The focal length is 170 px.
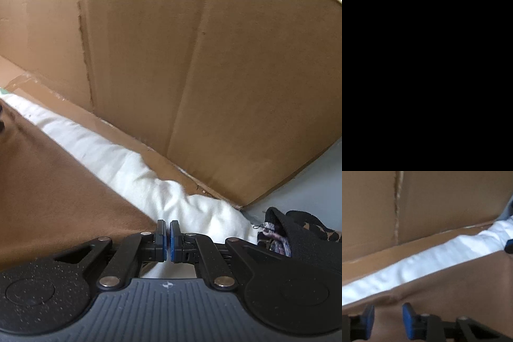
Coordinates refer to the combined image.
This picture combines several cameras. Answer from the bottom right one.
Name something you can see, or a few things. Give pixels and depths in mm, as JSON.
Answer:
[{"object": "brown garment", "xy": [459, 300], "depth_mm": 183}, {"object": "white sheet", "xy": [412, 265], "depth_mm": 209}]

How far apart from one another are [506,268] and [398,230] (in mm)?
153

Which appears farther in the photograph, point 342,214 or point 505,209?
point 505,209

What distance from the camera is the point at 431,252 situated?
227mm

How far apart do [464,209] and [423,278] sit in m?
0.118

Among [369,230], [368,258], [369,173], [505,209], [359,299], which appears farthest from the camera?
[505,209]

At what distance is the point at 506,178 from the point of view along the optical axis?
0.727 feet

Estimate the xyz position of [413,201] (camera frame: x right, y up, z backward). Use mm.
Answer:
(-13, 62, -187)

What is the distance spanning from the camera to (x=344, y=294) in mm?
175

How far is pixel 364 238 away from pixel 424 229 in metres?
0.083

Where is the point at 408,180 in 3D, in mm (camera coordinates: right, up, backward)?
(-17, 76, -160)

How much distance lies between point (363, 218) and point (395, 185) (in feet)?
0.169

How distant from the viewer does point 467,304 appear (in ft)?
0.593

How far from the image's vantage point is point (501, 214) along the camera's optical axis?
1.044 feet

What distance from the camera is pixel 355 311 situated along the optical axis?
0.519ft

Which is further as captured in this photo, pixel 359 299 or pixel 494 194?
pixel 494 194

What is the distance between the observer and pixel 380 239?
8.40 inches

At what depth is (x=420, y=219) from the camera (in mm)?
215
